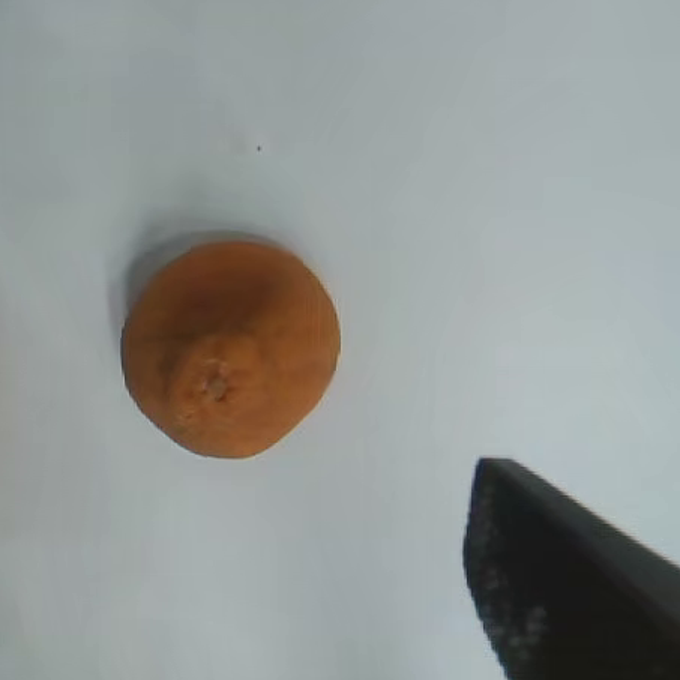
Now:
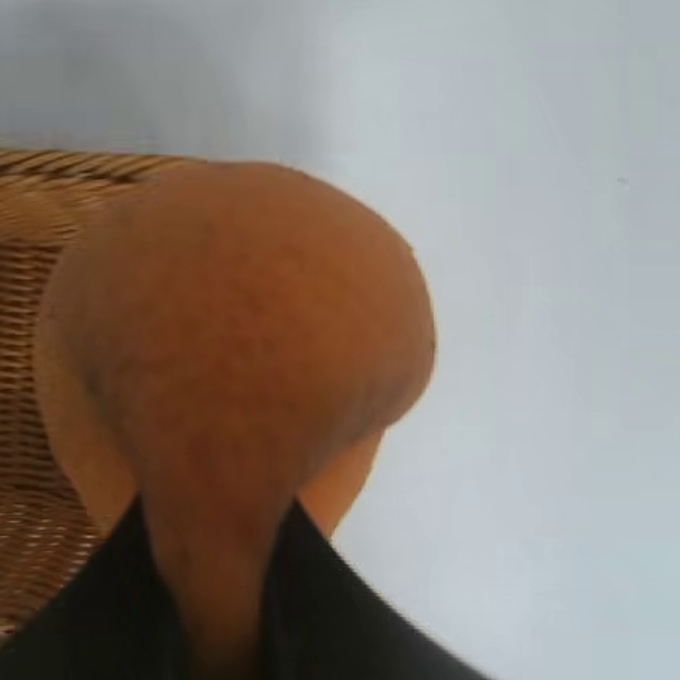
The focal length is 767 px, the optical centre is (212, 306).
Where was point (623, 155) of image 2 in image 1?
[214, 104]
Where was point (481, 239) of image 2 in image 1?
[111, 209]
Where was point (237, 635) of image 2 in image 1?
on the gripper
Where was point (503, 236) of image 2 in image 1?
[130, 202]
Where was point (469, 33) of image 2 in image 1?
[52, 9]
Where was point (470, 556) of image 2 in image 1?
[168, 503]
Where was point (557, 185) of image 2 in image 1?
[164, 144]
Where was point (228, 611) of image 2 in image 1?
on the gripper
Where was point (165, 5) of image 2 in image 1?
out of view
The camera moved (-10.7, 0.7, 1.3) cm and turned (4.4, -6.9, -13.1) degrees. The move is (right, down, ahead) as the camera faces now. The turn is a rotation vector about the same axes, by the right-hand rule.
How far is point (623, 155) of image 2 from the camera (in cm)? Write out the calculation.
Match in image 1: (214, 104)
Lens distortion: small
With the camera's turn undone = (214, 104) rotated by (-4.4, 6.9, 13.1) degrees = (344, 180)
Parallax in x = 344 − 623 = -279 px
Pixels from centre = 344 − 212 = 132 px
Depth = (focal length × move right − pixels from centre × move ahead) / parallax = (767 × (-10.7) − 132 × 1.3) / (-279) = (-8206.9 − 171.6) / (-279) = -8378.5 / (-279) = 30.0 cm
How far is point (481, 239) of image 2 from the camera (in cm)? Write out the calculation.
Match in image 1: (111, 209)
Lens distortion: small
With the camera's turn undone = (111, 209) rotated by (-4.4, 6.9, 13.1) degrees = (221, 259)
Parallax in x = 221 − 481 = -260 px
Pixels from centre = 221 − 212 = 9 px
Depth = (focal length × move right − pixels from centre × move ahead) / parallax = (767 × (-10.7) − 9 × 1.3) / (-260) = (-8206.9 − 11.7) / (-260) = -8218.6 / (-260) = 31.6 cm
